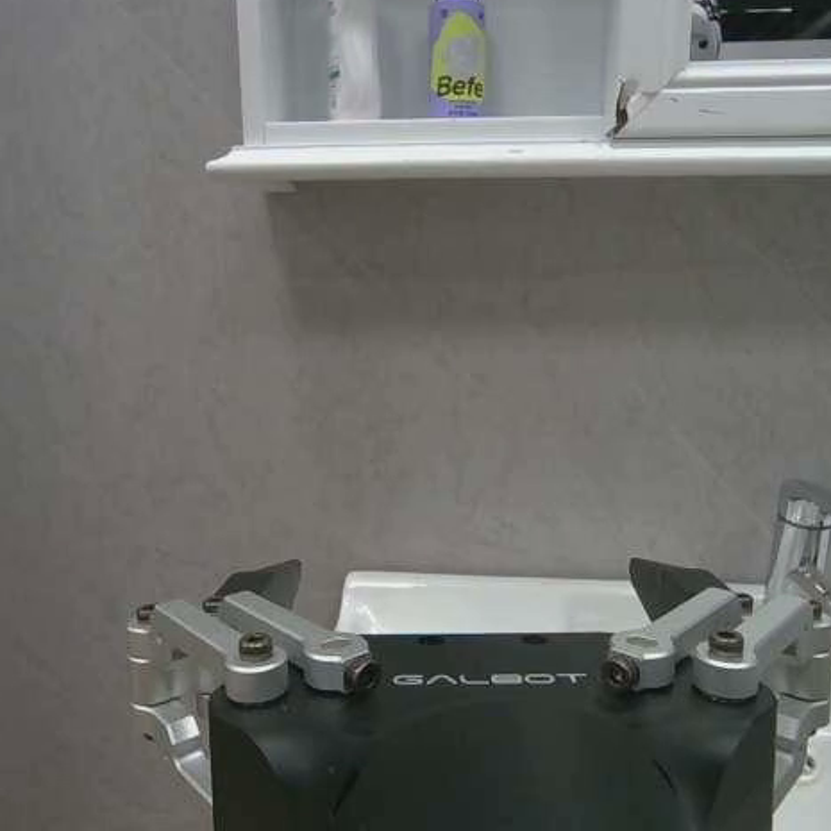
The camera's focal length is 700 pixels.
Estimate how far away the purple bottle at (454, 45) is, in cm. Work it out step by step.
True size ~ 4.2 cm
Opposite edges: (431, 45), (486, 45)
Size in the image = 486 - 431 = 55 px
Depth = focal length * true size / size in the image = 700 * 4.2 / 55 = 53.5 cm
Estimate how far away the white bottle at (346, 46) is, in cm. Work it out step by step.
True size ~ 3.6 cm
Opposite edges: (328, 47), (375, 45)
Size in the image = sqrt((375 - 328)**2 + (47 - 45)**2) = 47 px
Depth = focal length * true size / size in the image = 700 * 3.6 / 47 = 53.6 cm
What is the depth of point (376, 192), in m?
0.625
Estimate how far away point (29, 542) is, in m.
0.739
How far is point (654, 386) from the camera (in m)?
0.635
